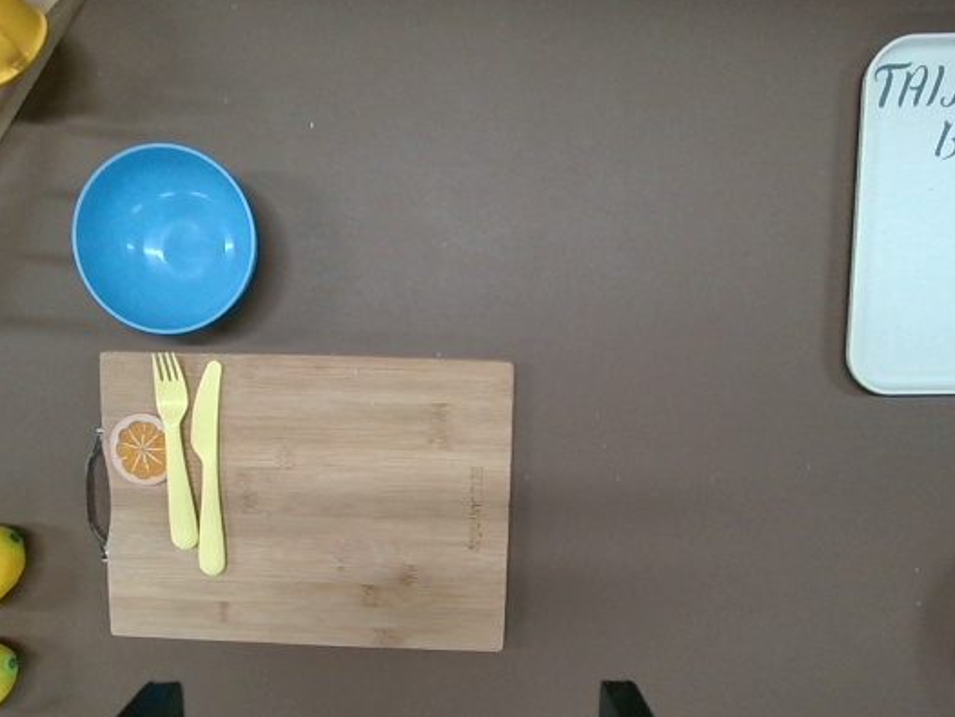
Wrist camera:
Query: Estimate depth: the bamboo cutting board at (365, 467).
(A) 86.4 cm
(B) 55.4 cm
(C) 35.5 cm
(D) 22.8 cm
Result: (B) 55.4 cm
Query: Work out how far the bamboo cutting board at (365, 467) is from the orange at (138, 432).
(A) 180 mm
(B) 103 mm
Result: (A) 180 mm
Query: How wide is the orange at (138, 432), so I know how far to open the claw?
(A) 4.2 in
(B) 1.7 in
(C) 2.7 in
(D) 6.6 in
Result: (B) 1.7 in
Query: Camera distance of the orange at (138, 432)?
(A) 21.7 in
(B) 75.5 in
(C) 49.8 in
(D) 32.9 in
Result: (A) 21.7 in
